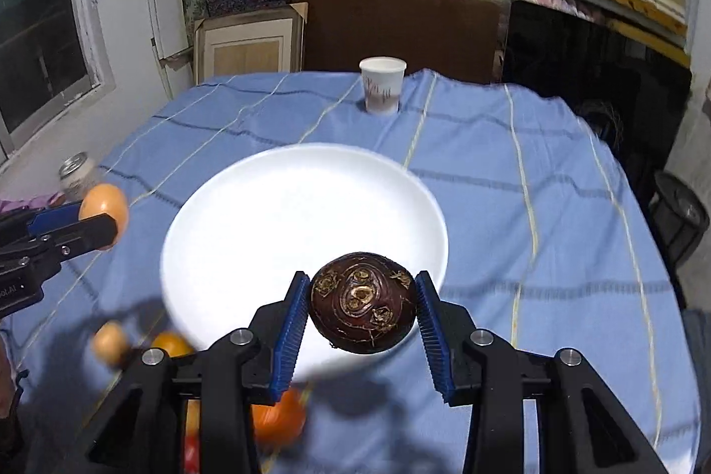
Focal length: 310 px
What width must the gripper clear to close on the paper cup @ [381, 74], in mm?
59 mm, roughly.
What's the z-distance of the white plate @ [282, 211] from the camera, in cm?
Maybe 31.5 cm.
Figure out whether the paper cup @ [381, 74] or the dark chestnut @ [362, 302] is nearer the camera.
I'd say the dark chestnut.
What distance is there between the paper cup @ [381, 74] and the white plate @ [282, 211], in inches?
It comes to 10.3 in.
